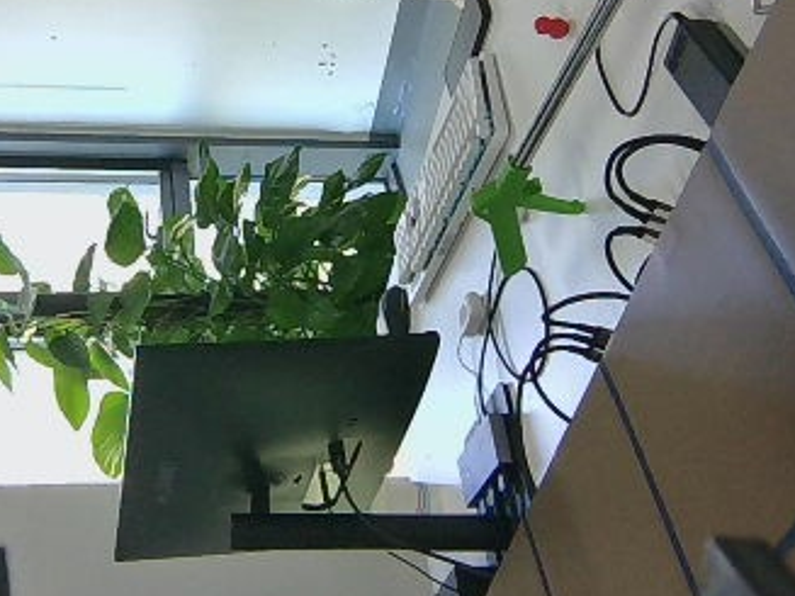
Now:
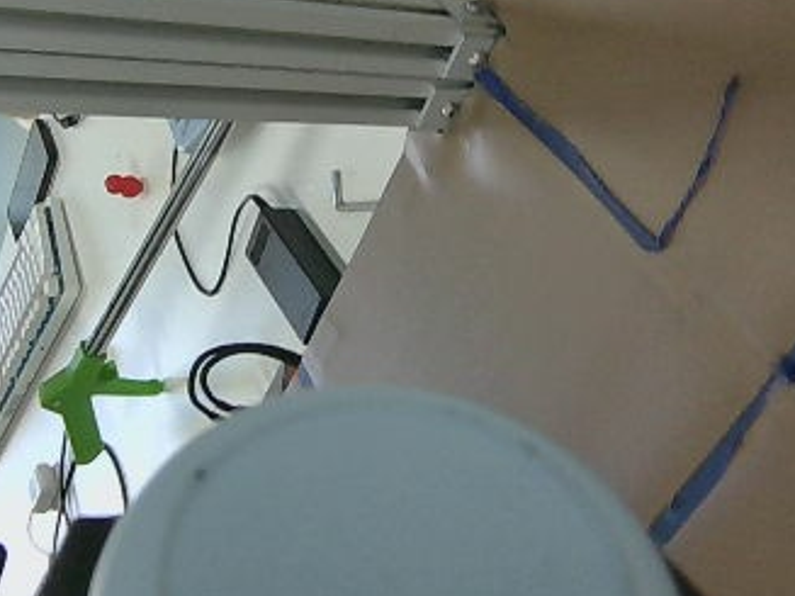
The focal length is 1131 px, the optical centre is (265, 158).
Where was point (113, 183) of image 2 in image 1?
[542, 25]
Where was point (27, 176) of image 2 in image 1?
[462, 43]
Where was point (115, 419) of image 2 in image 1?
[539, 245]
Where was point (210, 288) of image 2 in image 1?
[630, 109]
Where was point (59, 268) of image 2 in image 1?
[490, 113]
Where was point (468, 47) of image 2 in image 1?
out of view
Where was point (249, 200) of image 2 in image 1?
[669, 18]
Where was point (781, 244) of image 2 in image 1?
out of view
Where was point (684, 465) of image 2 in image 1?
out of view
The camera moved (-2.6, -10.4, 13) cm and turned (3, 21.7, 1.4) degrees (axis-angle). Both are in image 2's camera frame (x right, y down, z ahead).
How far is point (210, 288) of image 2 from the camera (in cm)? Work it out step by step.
Same point in image 1: (630, 109)
Lens distortion: small
With the camera's turn undone = (630, 109) rotated by (-3, -21.7, -1.4) degrees = (189, 166)
Parallax in y = 166 - 288 = -122 px
Pixels from centre = 166 - 158 = 8 px
Depth = (focal length · move down - pixels from centre · move ahead) / parallax = (1131 · (-10.4) - 8 · 13) / (-122) = (-11762.4 - 104) / (-122) = -11866.4 / (-122) = 97.3 cm
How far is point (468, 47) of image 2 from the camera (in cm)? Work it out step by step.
Same point in image 1: out of view, so can't triangulate
Estimated depth ≈ 54.8 cm
